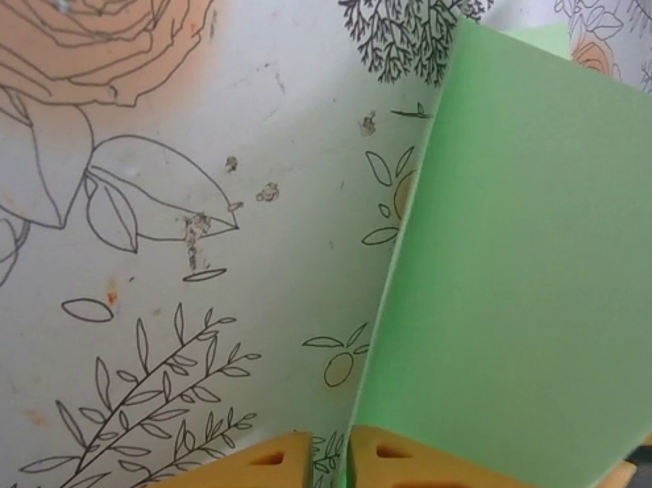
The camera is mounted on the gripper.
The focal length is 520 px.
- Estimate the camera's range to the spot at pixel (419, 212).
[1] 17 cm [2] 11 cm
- 2
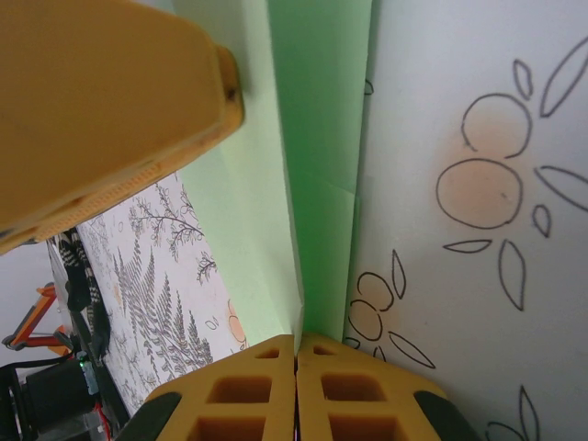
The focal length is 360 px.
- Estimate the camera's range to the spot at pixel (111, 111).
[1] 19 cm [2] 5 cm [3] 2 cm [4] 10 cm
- 2
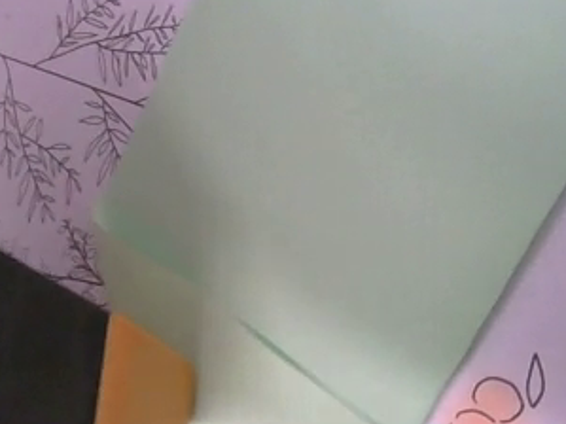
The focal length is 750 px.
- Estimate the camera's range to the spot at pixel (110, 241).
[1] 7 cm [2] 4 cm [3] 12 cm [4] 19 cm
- 4
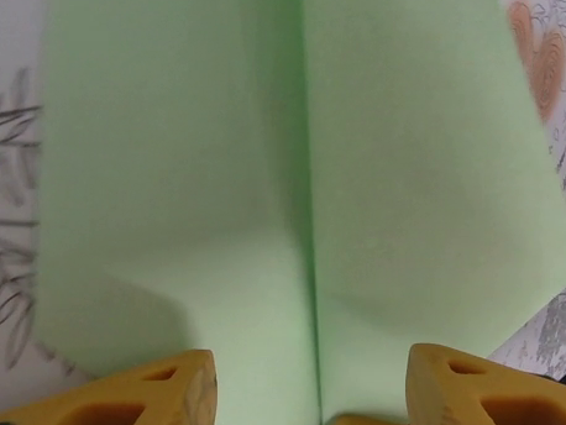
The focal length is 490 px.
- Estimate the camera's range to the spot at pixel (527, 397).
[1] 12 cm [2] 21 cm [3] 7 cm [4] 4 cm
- 3
